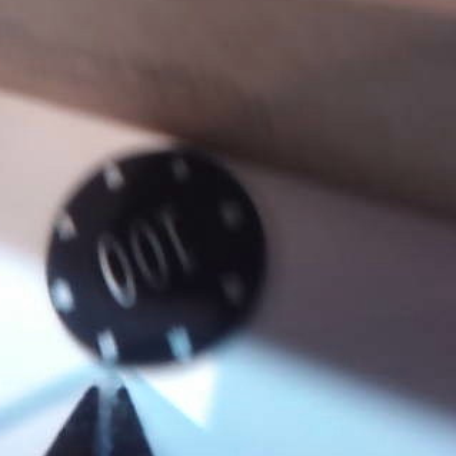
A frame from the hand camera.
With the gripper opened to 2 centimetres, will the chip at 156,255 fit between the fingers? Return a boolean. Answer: False
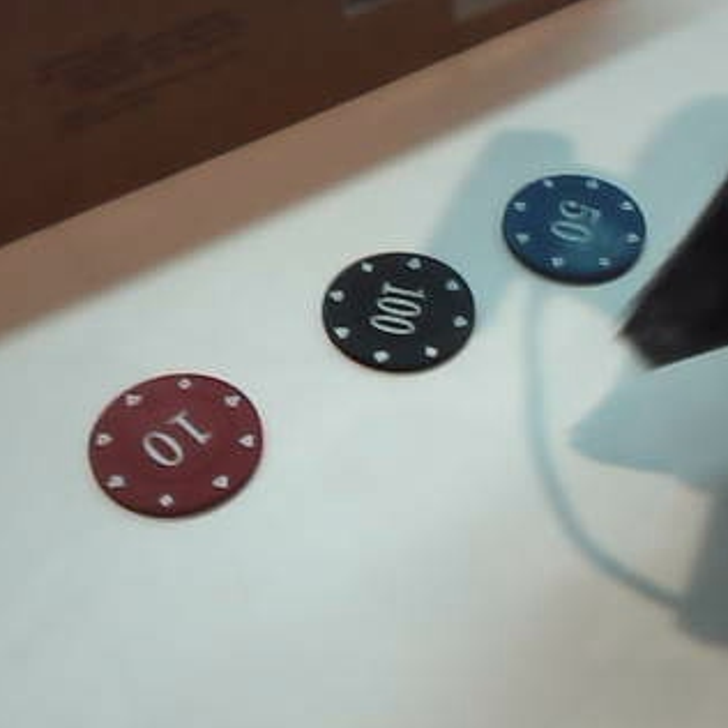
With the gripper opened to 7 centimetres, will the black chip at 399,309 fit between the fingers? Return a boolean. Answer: True
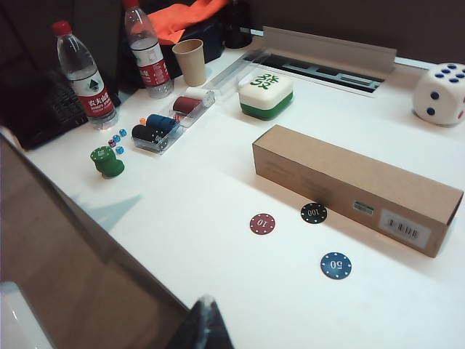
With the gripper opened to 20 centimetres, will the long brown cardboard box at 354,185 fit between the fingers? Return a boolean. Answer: True
